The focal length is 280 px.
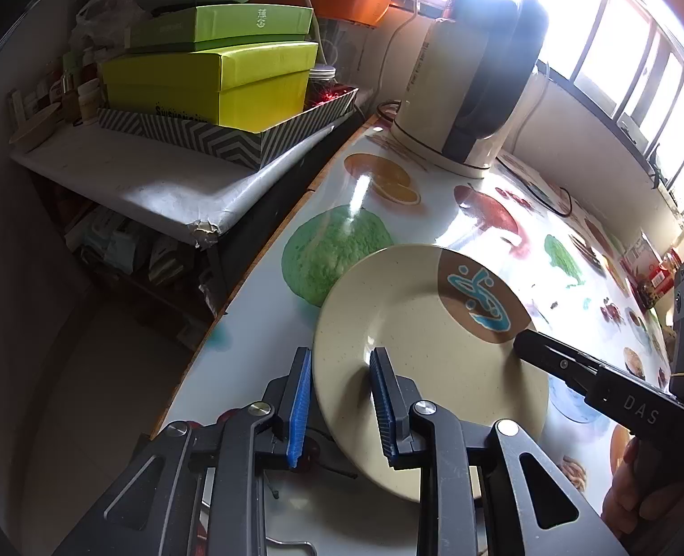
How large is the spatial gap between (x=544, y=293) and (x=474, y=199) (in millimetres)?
122

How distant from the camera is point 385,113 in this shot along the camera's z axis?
1.161 feet

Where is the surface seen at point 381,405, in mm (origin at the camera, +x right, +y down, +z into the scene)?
(13, 42, 83)

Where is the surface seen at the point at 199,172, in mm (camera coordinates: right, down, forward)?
(-122, -91, 202)

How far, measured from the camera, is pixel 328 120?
295 millimetres

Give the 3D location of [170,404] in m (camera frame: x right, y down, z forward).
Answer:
(-0.082, 0.060, 0.103)

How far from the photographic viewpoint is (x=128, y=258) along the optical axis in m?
0.384

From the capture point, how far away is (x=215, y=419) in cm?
10.5

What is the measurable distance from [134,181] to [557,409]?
394 mm

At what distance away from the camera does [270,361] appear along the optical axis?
128 mm

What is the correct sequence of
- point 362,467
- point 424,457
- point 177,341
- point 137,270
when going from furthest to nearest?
point 177,341, point 137,270, point 362,467, point 424,457

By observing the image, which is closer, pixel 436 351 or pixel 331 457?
pixel 331 457

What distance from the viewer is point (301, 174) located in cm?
27.6

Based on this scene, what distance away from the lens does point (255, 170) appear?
8.49 inches

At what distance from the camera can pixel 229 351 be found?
0.126 meters

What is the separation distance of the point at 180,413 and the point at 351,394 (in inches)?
3.22

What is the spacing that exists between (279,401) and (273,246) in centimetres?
10.8

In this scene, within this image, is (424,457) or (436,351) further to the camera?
(436,351)

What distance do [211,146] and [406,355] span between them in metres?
0.232

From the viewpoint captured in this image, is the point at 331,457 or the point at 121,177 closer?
the point at 331,457

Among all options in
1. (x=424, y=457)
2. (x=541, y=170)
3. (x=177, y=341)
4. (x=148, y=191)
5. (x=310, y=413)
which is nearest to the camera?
(x=424, y=457)

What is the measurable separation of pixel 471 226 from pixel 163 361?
0.806 meters

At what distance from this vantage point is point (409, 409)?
0.077 metres
